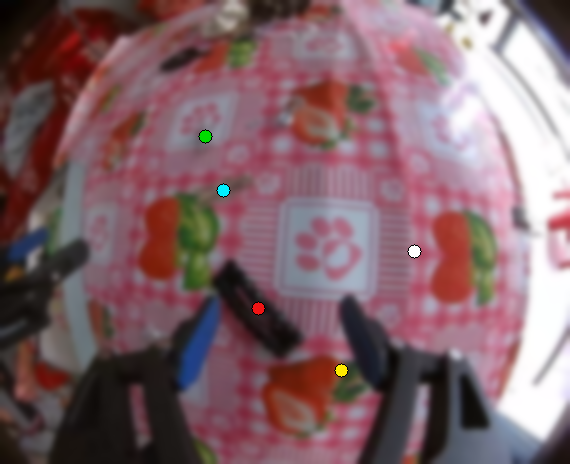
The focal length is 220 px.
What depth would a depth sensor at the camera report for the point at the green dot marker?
7.4 in
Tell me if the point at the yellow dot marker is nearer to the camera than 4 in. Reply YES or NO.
NO
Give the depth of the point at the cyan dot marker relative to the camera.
7.0 in
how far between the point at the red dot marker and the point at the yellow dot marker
3.2 in
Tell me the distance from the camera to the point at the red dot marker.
6.0 in
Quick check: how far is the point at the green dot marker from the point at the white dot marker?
8.3 in
